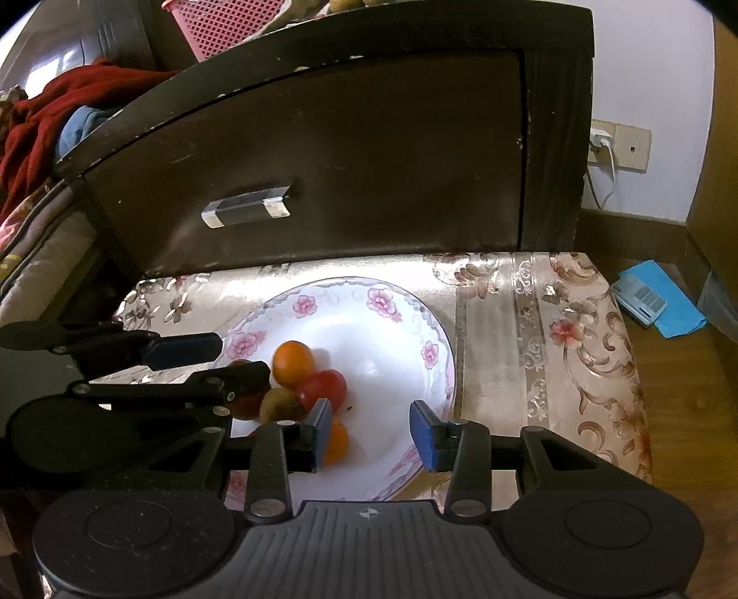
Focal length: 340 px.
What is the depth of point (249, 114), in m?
0.206
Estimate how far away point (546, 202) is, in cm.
21.6
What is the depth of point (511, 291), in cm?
25.0
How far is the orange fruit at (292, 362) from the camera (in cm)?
23.1
